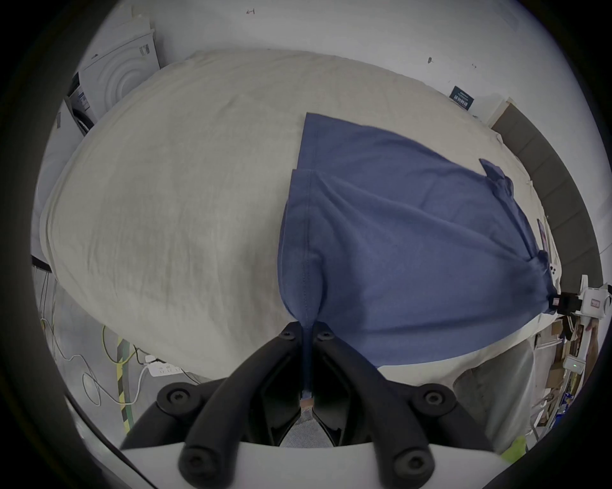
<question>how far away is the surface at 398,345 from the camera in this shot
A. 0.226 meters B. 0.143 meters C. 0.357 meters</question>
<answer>B</answer>
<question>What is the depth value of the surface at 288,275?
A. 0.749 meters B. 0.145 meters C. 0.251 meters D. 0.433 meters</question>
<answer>B</answer>
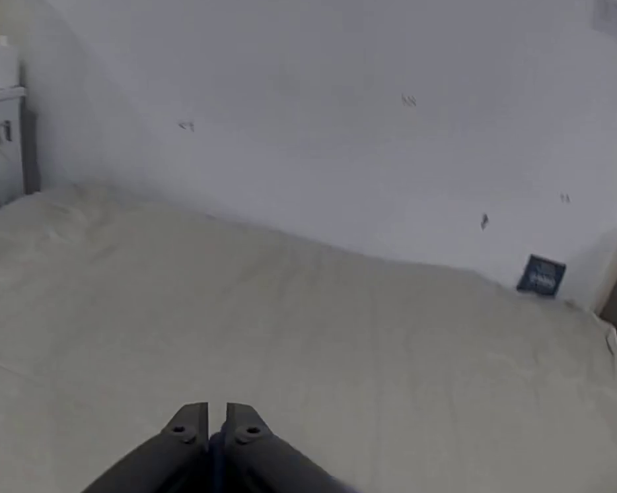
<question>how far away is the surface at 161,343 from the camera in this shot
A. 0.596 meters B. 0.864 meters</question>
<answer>A</answer>
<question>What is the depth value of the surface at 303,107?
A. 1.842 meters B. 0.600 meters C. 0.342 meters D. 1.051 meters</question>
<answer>D</answer>
